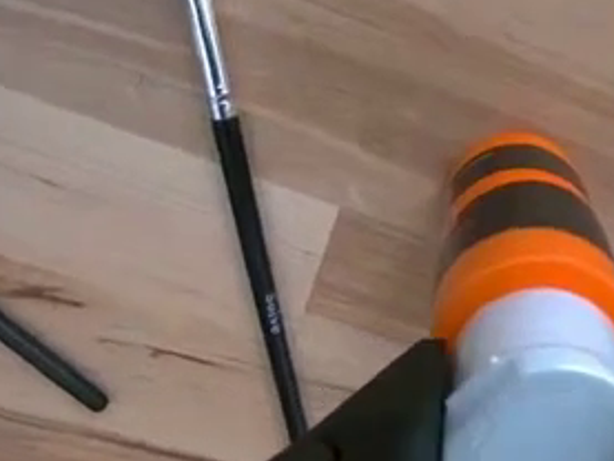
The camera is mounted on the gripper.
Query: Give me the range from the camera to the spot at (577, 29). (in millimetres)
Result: 160 millimetres.
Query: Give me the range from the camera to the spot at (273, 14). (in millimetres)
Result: 174 millimetres.
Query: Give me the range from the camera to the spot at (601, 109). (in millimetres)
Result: 165 millimetres.
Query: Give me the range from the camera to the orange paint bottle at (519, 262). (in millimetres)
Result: 106 millimetres.
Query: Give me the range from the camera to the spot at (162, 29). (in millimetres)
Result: 181 millimetres.
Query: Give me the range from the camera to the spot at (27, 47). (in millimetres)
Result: 189 millimetres.
